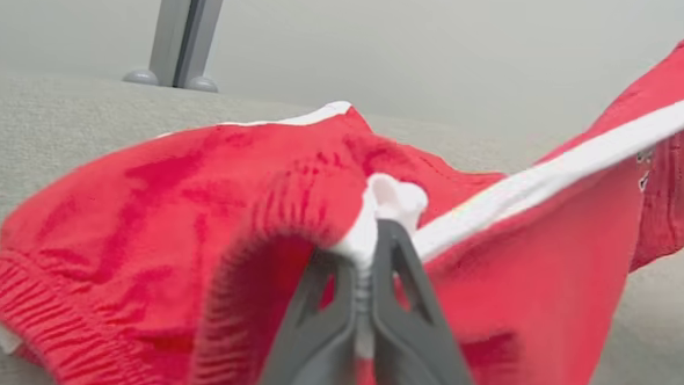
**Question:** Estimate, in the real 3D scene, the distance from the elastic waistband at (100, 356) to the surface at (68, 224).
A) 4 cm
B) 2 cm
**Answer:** A

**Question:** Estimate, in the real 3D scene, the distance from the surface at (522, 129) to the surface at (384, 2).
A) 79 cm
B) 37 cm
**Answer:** B

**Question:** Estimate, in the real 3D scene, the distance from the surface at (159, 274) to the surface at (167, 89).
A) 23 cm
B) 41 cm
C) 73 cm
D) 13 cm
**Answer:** A

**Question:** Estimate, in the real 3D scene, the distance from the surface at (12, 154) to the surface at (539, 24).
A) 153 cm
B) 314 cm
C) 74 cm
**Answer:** C

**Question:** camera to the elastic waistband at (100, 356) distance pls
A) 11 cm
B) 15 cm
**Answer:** B

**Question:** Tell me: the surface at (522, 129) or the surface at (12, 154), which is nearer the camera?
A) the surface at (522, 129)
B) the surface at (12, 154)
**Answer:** B

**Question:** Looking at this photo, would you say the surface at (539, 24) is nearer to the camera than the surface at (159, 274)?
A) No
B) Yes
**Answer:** A

